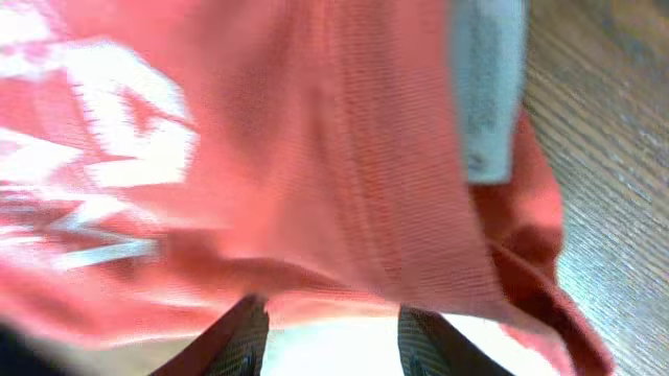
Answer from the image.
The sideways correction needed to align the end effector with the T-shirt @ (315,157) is 0.5 cm to the left.
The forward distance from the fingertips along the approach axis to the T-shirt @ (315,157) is 3.3 cm.
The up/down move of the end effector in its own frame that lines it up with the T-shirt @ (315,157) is 3.4 cm up.
